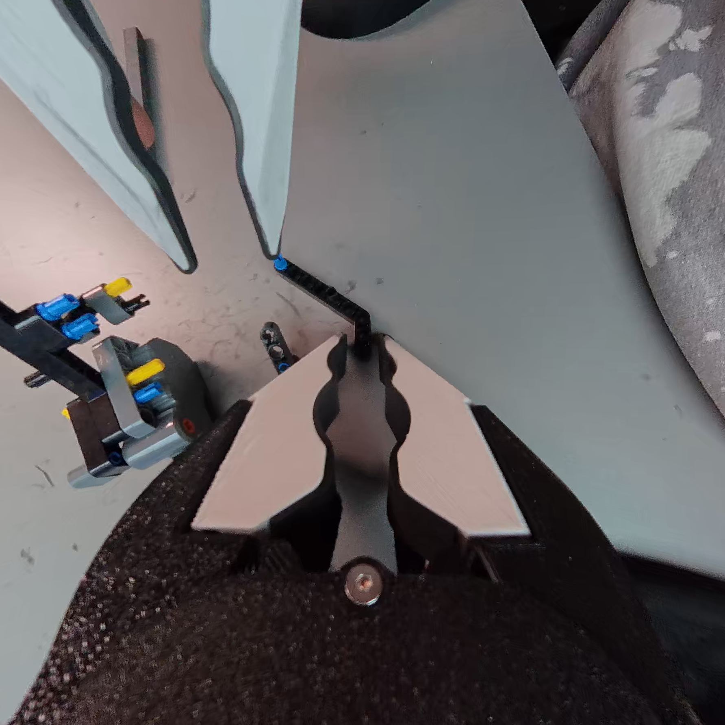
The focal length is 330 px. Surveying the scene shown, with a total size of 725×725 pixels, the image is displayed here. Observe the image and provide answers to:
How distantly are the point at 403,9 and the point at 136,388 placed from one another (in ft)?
0.806

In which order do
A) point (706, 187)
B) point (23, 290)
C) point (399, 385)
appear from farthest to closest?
1. point (23, 290)
2. point (706, 187)
3. point (399, 385)

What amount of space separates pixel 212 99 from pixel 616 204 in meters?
0.225

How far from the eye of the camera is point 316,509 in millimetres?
69

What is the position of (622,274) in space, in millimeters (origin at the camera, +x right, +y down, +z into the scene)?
(121, -40, 154)

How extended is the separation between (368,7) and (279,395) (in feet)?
0.729

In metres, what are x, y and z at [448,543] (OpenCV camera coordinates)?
(0.017, 0.036, 0.064)

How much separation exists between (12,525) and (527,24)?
368mm

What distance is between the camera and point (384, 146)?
180mm

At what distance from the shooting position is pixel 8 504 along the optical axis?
0.153m

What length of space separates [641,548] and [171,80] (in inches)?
13.30

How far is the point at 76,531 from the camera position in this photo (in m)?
0.148

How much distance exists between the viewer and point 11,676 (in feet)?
0.449

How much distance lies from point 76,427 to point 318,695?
0.417 ft

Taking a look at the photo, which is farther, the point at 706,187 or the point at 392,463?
the point at 706,187

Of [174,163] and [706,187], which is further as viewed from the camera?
[174,163]

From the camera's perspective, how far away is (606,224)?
16.0 centimetres

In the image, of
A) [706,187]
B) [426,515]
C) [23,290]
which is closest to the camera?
[426,515]

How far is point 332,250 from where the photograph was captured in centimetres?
16.9

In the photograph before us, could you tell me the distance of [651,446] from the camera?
0.448 feet

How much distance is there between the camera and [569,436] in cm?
14.0

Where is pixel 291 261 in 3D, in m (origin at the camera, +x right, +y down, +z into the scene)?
(-0.037, -0.051, 0.170)

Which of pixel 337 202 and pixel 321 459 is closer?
pixel 321 459
